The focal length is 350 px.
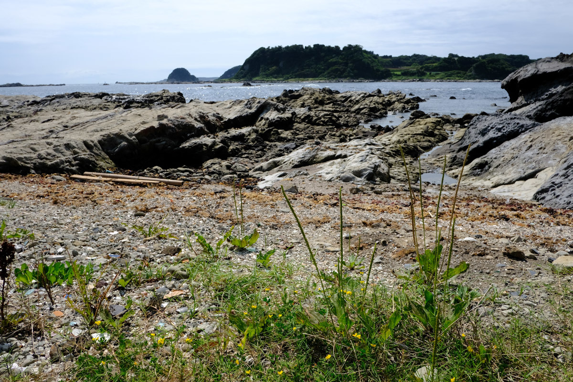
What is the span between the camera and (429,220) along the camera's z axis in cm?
680

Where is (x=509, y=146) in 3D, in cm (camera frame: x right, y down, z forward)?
(836, -167, 1328)

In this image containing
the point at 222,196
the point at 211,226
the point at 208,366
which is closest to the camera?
the point at 208,366

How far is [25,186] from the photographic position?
9523 mm

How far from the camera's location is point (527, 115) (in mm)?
16219

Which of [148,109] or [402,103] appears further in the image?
[402,103]

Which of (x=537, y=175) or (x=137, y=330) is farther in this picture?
(x=537, y=175)

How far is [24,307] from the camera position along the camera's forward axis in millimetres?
3428

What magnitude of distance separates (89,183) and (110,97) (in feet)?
82.0

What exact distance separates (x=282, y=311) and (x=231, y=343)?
0.53 m

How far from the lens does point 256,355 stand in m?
2.82

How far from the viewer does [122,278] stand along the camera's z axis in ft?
12.9

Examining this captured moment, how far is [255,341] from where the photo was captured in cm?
299

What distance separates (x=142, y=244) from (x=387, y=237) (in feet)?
12.0

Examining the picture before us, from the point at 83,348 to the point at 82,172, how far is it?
39.2ft

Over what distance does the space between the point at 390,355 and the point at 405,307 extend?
439mm

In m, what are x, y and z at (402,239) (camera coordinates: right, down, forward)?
(1.73, 0.73, 5.31)

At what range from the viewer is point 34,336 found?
9.96 ft

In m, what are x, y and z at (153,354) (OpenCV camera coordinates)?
(-1.05, 1.30, 2.82)

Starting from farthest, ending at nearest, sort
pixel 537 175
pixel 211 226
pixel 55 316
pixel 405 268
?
pixel 537 175 → pixel 211 226 → pixel 405 268 → pixel 55 316

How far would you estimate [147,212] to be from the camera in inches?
276

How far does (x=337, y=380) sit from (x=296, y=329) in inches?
21.4

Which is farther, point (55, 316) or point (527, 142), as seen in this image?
point (527, 142)
